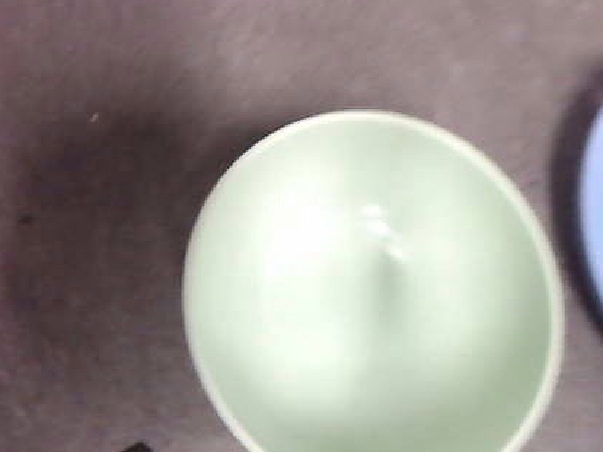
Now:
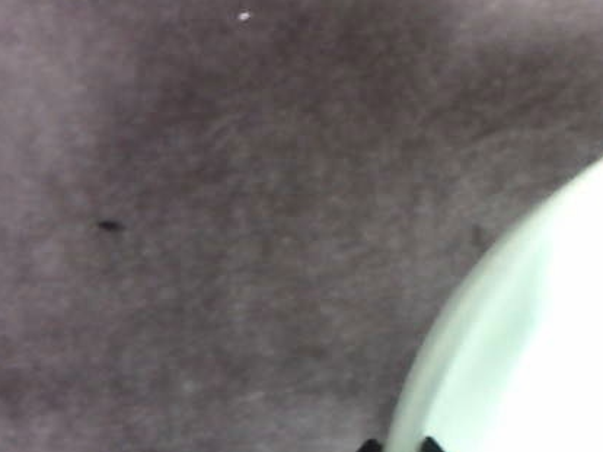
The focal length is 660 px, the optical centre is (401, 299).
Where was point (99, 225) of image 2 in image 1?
[20, 220]
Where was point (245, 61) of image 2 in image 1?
[97, 138]
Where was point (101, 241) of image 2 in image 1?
[21, 228]
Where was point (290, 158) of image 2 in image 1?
[124, 182]
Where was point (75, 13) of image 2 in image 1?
[5, 119]
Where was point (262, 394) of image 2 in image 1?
[118, 305]
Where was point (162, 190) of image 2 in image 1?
[55, 201]
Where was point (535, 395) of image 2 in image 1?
[269, 288]
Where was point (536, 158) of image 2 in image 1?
hidden
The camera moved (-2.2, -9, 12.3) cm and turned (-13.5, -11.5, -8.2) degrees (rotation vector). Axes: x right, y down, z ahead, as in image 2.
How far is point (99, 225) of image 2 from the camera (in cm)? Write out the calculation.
Match in image 1: (20, 220)
Lens distortion: small
Without the rotation = (20, 220) rotated by (13.5, 11.5, 8.2) degrees = (187, 25)
Disparity in y = 25 - 225 = -200 px
Pixels from centre = 25 - 299 = -274 px
Depth = (focal length · move down - pixels from centre · move ahead) / disparity = (660 · (-9) - (-274) · 12.3) / (-200) = (-5940 - (-3370.2)) / (-200) = -2569.8 / (-200) = 12.8 cm
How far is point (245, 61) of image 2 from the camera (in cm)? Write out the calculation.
Match in image 1: (97, 138)
Lens distortion: small
Without the rotation = (97, 138) rotated by (13.5, 11.5, 8.2) degrees = (263, -58)
Disparity in y = -58 - 61 = -119 px
Pixels from centre = -58 - 299 = -357 px
Depth = (focal length · move down - pixels from centre · move ahead) / disparity = (660 · (-9) - (-357) · 12.3) / (-119) = (-5940 - (-4391.1)) / (-119) = -1548.9 / (-119) = 13.0 cm
